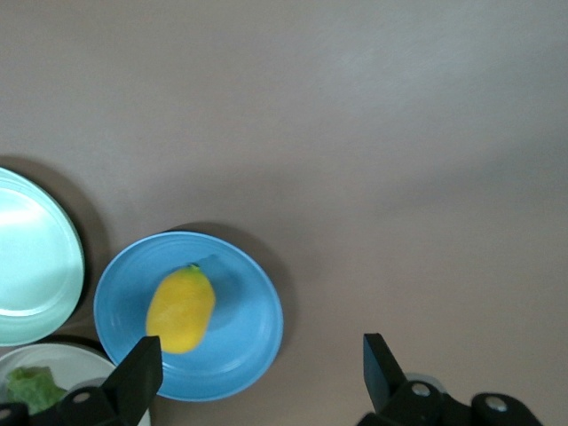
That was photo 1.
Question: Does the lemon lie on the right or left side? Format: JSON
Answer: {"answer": "left"}

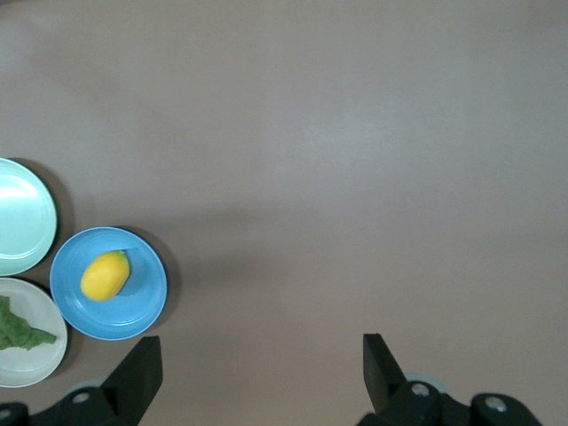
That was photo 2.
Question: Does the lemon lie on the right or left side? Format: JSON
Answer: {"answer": "left"}

